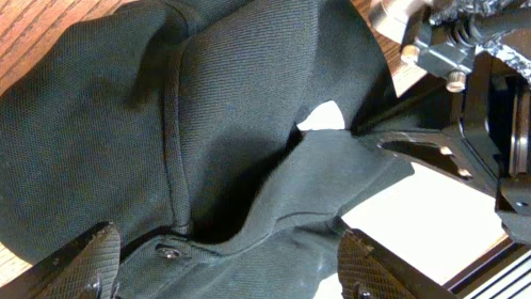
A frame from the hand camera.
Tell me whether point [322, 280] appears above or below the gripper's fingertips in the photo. below
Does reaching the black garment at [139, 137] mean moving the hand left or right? left
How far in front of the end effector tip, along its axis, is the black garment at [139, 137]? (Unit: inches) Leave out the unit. 2.8
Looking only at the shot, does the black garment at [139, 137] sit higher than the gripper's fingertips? yes
